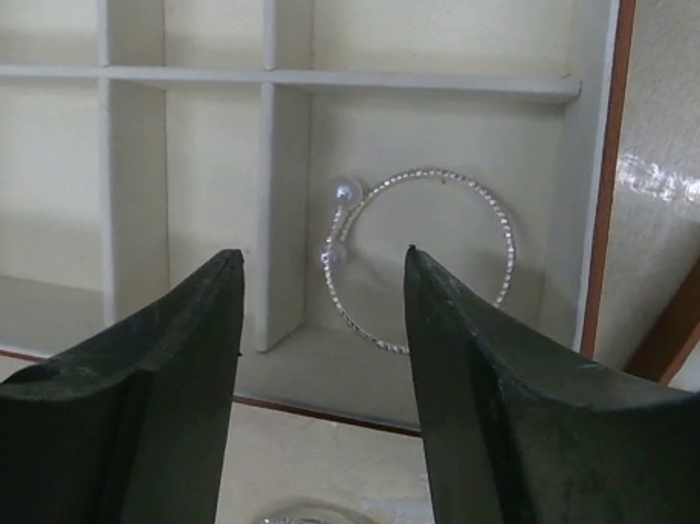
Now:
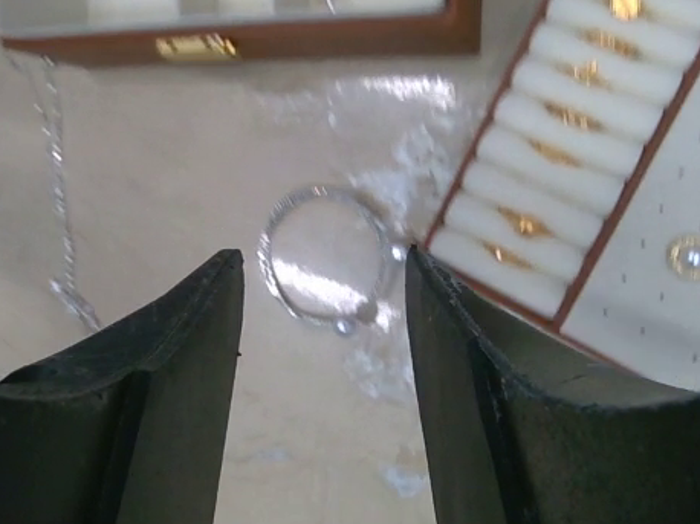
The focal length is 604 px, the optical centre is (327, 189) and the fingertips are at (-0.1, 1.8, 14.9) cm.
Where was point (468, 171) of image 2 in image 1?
out of view
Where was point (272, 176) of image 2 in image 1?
[247, 476]
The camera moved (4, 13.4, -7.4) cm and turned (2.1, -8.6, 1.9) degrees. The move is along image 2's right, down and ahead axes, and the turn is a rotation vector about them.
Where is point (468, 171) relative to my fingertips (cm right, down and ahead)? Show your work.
Match in image 1: out of view, so can't triangulate
Estimated depth ~ 24.0 cm
Right of the camera = (x - centre x) * depth / focal length = (468 - 327) * 24.0 / 604 = 5.6 cm
Down from the camera = (y - centre y) * depth / focal length = (171 - 189) * 24.0 / 604 = -0.7 cm
From the fingertips = (right, down, depth) - fingertips = (5.6, -0.7, 24.0) - (-0.1, 1.8, 14.9) = (5.7, -2.5, 9.1) cm
Between the fingers? no
